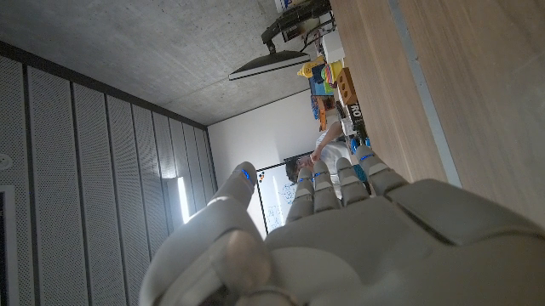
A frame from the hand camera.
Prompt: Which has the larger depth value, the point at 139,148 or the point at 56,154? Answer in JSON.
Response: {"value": "point at 139,148"}

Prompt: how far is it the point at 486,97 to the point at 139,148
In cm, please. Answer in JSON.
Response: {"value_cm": 192.9}

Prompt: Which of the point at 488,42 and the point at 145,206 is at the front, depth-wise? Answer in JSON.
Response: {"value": "point at 488,42"}

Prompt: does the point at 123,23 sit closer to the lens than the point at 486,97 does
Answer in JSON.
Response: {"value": false}

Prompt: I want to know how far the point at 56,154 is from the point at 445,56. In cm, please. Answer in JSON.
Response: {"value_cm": 165.3}

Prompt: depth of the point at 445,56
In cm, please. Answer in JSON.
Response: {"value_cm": 16.2}

